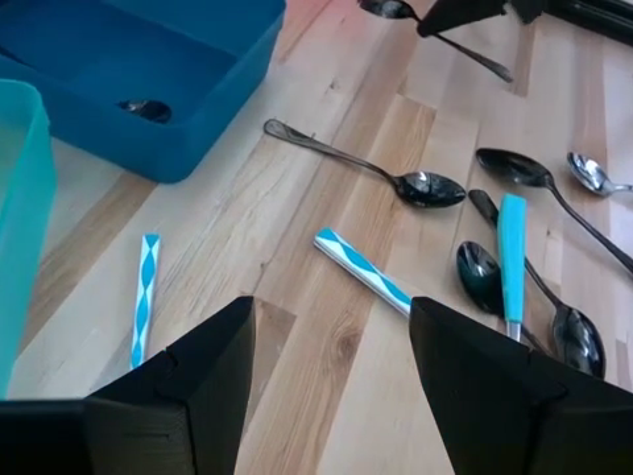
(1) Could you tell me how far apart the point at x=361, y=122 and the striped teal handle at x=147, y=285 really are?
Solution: 24.0 centimetres
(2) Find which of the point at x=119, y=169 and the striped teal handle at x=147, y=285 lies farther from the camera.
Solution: the point at x=119, y=169
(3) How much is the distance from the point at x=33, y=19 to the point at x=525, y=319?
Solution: 48.0 centimetres
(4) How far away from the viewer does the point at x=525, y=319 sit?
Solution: 31.3 centimetres
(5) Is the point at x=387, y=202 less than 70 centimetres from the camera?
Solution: yes
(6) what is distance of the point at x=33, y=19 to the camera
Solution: 36.8 centimetres
